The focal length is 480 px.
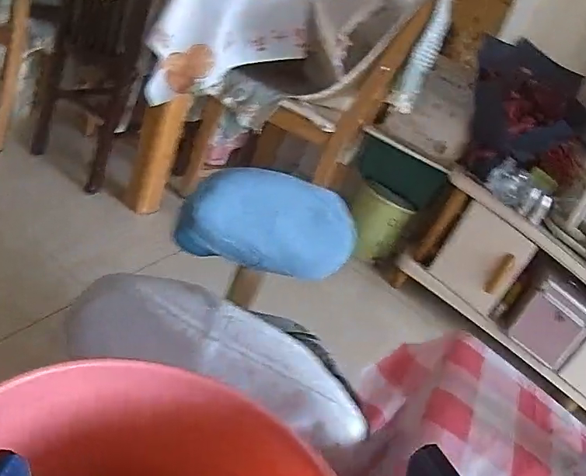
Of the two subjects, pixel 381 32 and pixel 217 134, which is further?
pixel 217 134

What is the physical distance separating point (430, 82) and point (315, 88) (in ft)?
1.51

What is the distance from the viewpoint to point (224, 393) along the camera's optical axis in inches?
9.37

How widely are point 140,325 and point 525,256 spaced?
1.30 metres

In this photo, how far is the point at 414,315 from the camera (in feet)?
4.86

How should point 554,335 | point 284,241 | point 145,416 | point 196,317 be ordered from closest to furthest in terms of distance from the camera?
point 145,416, point 196,317, point 284,241, point 554,335

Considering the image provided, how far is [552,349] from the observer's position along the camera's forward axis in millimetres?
1321

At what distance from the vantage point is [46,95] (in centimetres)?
135.0

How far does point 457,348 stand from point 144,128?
103.5cm

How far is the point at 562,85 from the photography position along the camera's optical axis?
1.36 metres

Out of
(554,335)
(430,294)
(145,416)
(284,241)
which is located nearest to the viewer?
(145,416)

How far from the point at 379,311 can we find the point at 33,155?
1.22 metres

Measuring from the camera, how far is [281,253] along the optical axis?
63.6 centimetres

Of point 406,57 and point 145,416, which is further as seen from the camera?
point 406,57

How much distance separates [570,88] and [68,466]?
1.68 meters

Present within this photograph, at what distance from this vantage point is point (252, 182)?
607mm

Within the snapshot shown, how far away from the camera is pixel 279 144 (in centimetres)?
190.7

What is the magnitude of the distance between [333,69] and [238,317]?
3.328 feet

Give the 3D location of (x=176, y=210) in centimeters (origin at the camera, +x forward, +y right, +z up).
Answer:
(143.7, -35.4, 9.0)

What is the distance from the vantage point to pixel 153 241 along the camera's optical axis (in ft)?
4.12

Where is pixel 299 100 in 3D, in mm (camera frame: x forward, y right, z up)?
(1299, 26, 384)

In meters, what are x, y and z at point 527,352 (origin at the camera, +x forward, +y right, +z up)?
(1.361, 0.754, -0.326)

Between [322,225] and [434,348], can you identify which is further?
[322,225]
